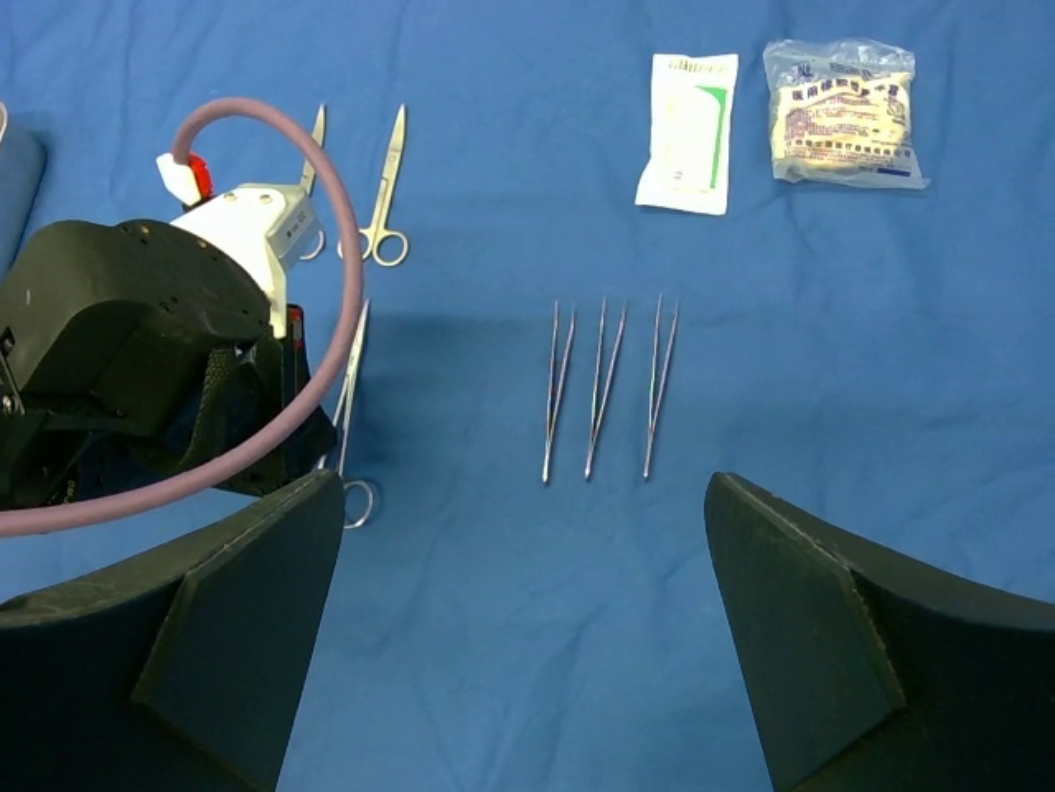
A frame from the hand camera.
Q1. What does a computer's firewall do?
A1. It filters network traffic to block unwanted connections.

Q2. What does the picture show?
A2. A robot gripper's view of metal tweezers, scissors and two sealed packets laid out on a blue cloth, with black robotic equipment and a pinkish tube at the left.

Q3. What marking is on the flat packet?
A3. a green edge with a curved corner

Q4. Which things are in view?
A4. tweezers, scissors, two packets, pinkish tube, black and white robotic equipment, dark gripper fingers, blue cloth

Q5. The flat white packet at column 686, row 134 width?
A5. Best guess: 5.3 cm.

